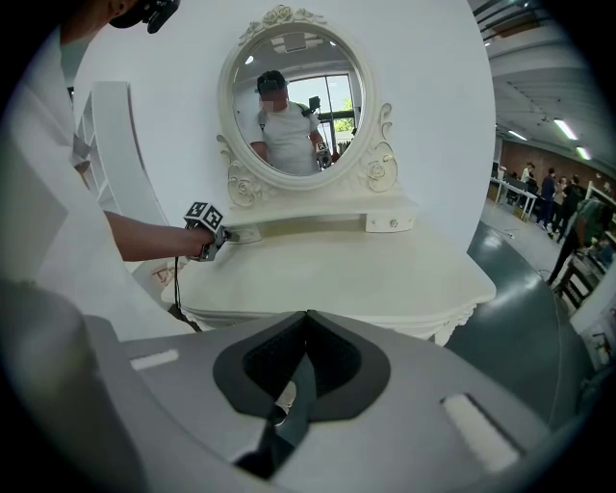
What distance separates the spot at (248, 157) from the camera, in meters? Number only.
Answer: 0.478
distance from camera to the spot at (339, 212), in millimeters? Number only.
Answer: 452
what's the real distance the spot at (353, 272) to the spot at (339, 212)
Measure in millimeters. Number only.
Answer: 202
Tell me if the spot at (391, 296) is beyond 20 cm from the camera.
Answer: Yes
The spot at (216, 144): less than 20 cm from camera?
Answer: No
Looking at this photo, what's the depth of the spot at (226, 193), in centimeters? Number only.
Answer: 59.8
